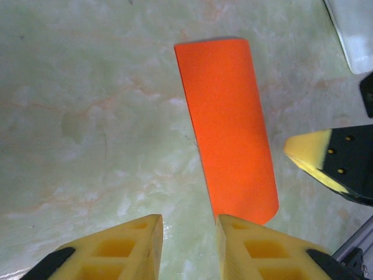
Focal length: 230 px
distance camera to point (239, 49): 24.2 cm
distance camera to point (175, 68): 19.3 cm
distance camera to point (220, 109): 22.4 cm
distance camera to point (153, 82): 18.0 cm
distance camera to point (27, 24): 13.1 cm
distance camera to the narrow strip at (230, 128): 23.3 cm
